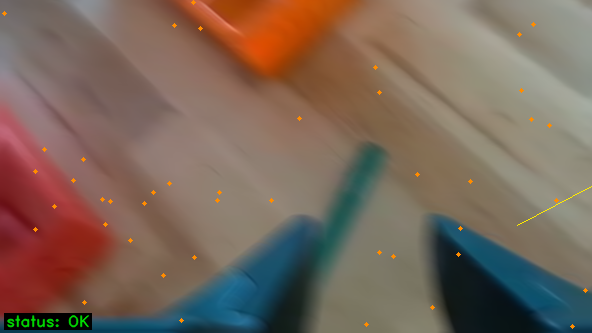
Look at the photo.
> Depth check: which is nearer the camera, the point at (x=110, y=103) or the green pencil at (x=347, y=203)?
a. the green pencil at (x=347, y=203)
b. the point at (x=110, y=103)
a. the green pencil at (x=347, y=203)
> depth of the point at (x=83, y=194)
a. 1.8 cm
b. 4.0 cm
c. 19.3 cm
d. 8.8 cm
c. 19.3 cm
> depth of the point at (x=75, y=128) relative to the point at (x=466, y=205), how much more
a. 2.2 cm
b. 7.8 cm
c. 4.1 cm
c. 4.1 cm
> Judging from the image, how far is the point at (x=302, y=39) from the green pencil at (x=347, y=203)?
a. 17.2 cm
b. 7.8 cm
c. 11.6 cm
b. 7.8 cm
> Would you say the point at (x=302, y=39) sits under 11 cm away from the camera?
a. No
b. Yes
a. No
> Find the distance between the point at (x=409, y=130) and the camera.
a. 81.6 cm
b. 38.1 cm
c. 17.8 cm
c. 17.8 cm
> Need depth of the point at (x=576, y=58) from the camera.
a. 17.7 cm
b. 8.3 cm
a. 17.7 cm
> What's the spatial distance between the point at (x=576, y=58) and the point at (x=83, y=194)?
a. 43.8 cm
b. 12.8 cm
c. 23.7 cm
c. 23.7 cm
